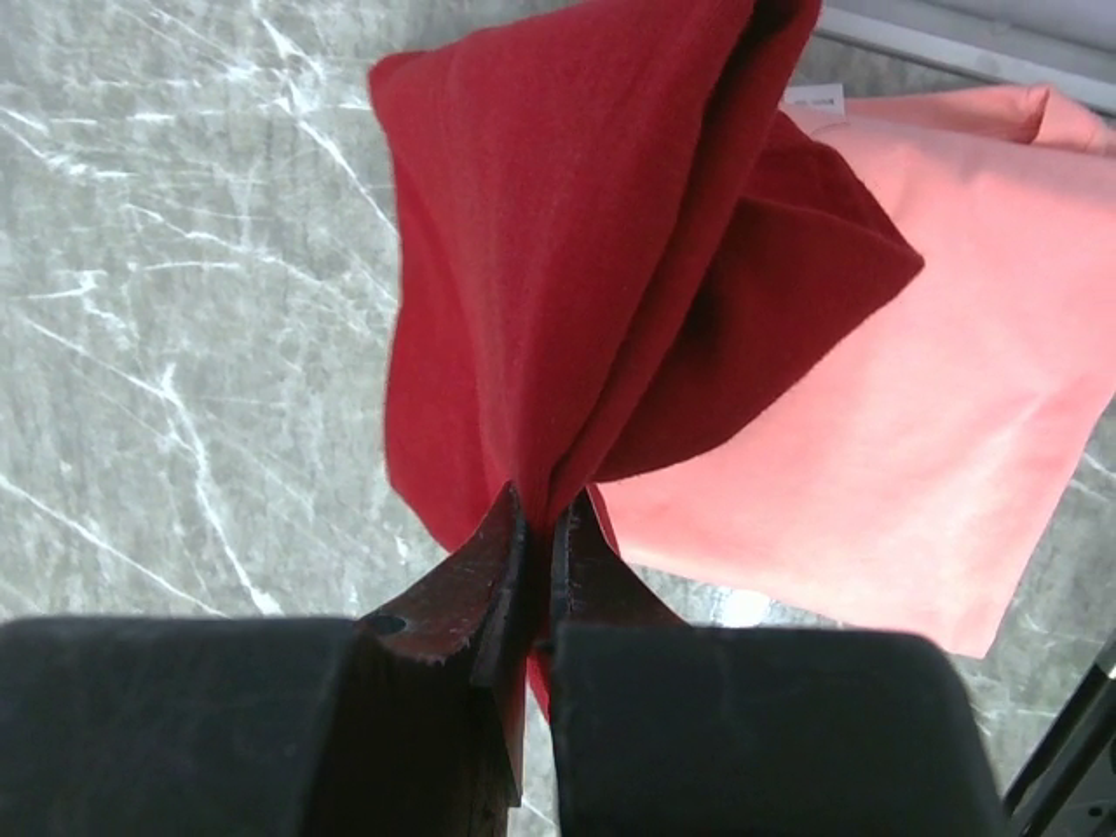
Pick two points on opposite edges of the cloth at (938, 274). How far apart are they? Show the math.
Real size ≈ 23.8 cm
Endpoints: (780, 599), (1030, 88)
Apparent size = sqrt((1030 - 780)^2 + (599 - 88)^2) = 569 px
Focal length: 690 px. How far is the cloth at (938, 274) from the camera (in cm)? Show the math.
Distance from the camera = focal length * real size / apparent size = 690 * 23.8 / 569 = 28.9 cm
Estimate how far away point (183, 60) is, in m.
0.33
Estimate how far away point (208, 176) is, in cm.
34.4
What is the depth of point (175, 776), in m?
0.03
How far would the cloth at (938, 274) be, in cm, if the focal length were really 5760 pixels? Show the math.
Distance from the camera = focal length * real size / apparent size = 5760 * 23.8 / 569 = 240.9 cm
